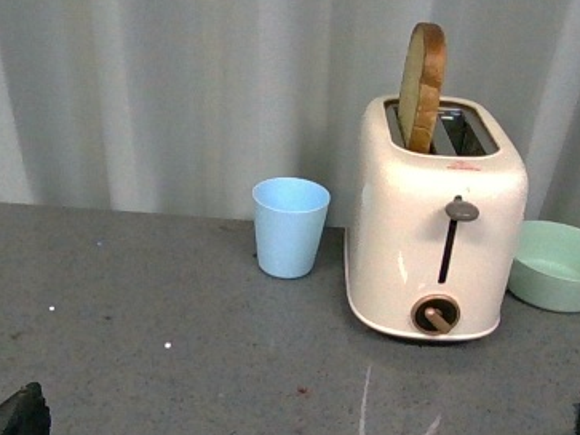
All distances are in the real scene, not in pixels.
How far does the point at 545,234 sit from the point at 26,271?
0.570 metres

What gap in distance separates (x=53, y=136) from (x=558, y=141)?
0.575m

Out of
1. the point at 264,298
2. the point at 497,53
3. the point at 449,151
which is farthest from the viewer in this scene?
the point at 497,53

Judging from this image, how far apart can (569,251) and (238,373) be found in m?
0.414

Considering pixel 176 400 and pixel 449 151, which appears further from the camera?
pixel 449 151

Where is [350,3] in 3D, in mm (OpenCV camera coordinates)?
(61, -216, 676)

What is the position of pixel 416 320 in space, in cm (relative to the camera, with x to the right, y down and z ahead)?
(10.7, 8.8, 54.6)

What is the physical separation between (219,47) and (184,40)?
3.9 centimetres

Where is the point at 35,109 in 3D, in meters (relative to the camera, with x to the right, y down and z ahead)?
(-0.291, -0.123, 0.726)

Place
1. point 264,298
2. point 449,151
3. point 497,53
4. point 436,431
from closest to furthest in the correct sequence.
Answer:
point 436,431, point 449,151, point 264,298, point 497,53

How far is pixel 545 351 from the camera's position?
579mm

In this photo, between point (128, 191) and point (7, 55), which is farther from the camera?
point (128, 191)

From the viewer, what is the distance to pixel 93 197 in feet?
2.580

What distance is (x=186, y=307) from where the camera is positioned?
603 millimetres

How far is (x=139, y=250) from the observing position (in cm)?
69.6

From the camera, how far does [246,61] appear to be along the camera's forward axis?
68.3 cm

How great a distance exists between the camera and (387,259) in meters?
0.536

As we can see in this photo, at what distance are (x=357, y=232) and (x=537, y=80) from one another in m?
0.271

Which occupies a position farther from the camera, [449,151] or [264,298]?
[264,298]

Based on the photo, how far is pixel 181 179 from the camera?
77.1cm

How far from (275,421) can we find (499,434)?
0.171 metres

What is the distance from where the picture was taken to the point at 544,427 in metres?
0.491

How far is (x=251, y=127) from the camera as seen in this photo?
28.16 inches
